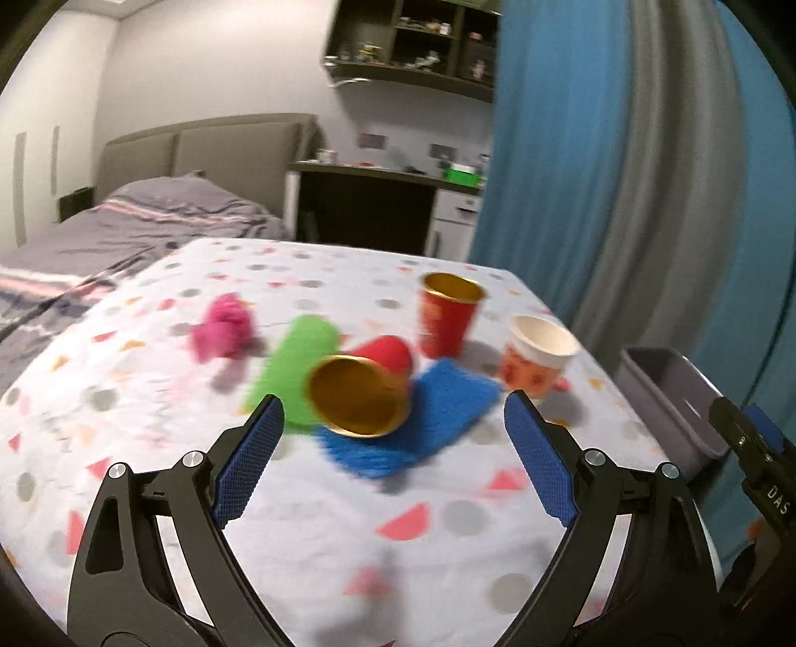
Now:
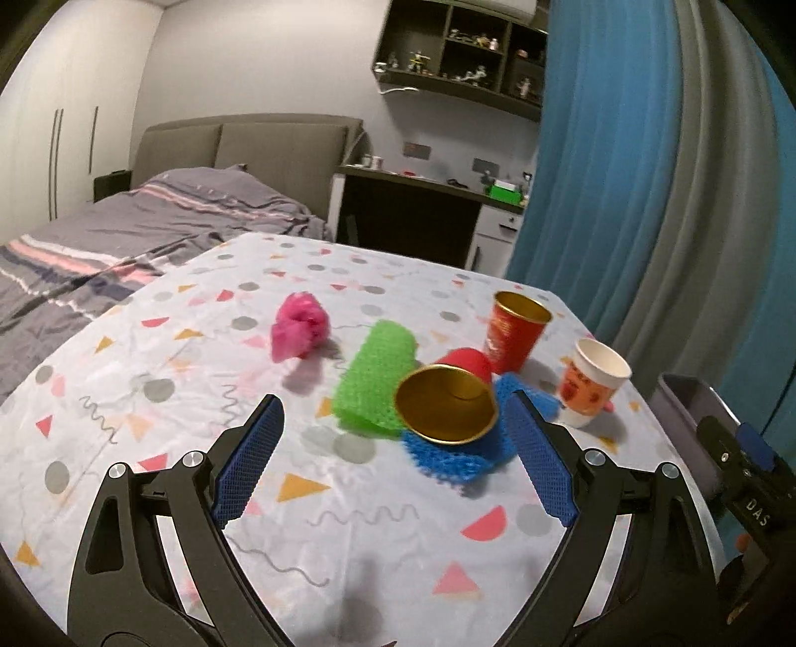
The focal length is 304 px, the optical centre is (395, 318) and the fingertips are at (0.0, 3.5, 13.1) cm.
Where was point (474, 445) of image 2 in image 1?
[392, 438]
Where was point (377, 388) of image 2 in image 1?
[291, 384]
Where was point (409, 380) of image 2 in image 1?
[317, 374]
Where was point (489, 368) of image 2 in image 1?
[411, 355]
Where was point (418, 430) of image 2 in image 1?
[331, 424]
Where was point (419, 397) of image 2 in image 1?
[329, 391]
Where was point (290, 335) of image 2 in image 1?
[211, 336]
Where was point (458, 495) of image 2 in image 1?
[376, 491]
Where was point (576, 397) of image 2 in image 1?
[517, 379]
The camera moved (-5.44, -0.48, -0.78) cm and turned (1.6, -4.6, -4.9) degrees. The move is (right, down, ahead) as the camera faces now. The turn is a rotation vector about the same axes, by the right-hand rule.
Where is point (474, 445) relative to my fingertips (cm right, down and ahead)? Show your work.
Same point in image 1: (392, 438)
Lens distortion: too large to triangulate
Depth ≈ 21.9 cm
Right of the camera ≈ 6.2 cm
Down from the camera ≈ 10.0 cm
From the fingertips = (right, down, depth) − fingertips = (6.2, 10.0, 21.9) − (0.0, 3.5, 13.1) = (6.2, 6.5, 8.8) cm
Between the fingers? no
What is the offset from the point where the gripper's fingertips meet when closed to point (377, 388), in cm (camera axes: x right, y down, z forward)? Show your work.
Same point in image 1: (291, 384)
Lens distortion: too large to triangulate
Depth ≈ 24.3 cm
Right of the camera ≈ -1.5 cm
Down from the camera ≈ 5.8 cm
From the fingertips = (right, down, depth) − fingertips = (-1.5, 5.8, 24.3) − (0.0, 3.5, 13.1) = (-1.5, 2.3, 11.2) cm
Between the fingers? no
